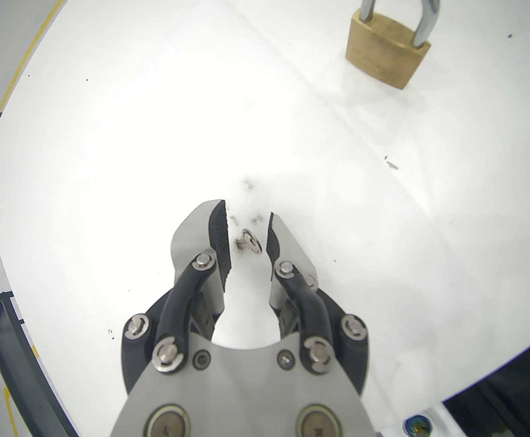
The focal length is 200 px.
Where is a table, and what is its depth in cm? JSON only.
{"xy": [104, 123], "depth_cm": 19.7}
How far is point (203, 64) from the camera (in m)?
0.161
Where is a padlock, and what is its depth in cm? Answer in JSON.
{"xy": [384, 51], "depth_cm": 10.5}
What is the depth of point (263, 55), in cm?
14.6
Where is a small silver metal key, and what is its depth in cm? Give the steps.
Pixel: (250, 241)
Edge pixels: (240, 236), (258, 254)
Size in the image = sqrt((258 - 240)^2 + (254 - 236)^2) = 25 px
Physical size: about 1.9 cm
Distance from the camera = focal length * physical size / size in the image = 200 * 1.9 / 25 = 15.2 cm
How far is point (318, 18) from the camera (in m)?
0.135
